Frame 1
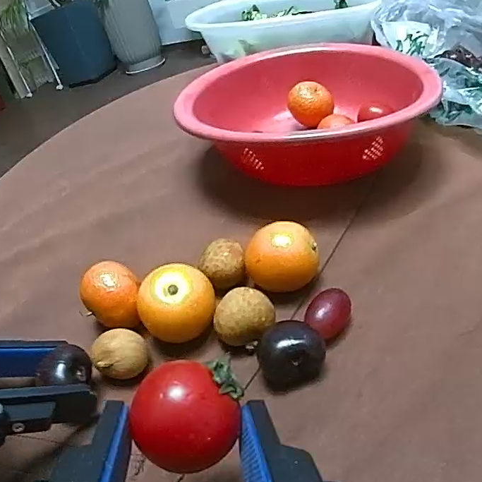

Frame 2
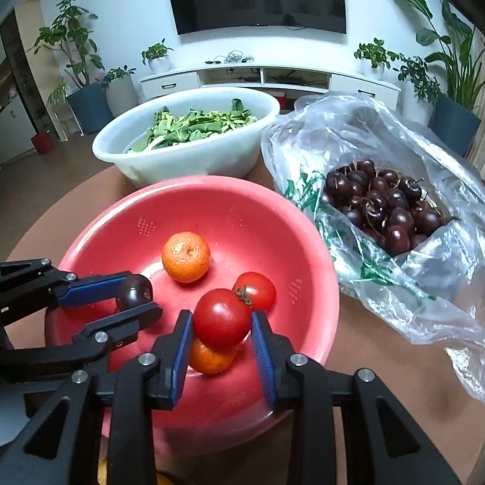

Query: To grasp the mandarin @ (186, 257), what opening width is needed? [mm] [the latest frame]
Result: about 38 mm
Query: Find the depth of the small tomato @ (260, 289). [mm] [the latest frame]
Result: about 151 mm
